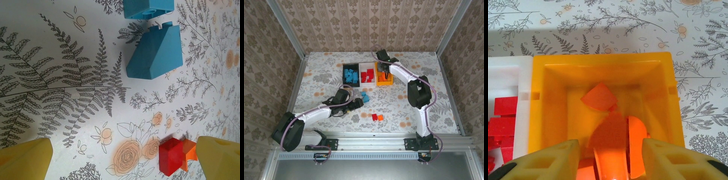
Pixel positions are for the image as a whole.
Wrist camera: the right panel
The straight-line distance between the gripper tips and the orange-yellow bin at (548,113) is 6.6 cm.
